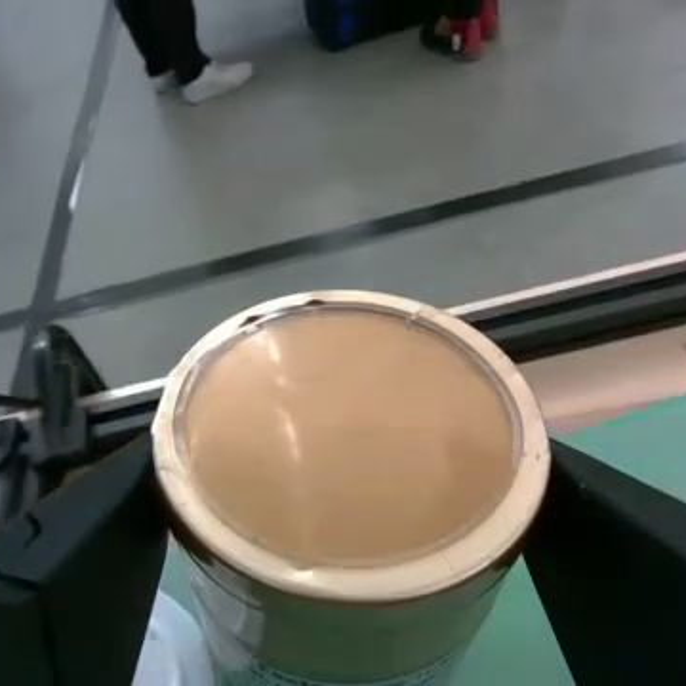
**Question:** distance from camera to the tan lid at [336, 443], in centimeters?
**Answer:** 9.0 centimeters

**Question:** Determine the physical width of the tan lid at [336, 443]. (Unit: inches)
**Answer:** 2.2 inches

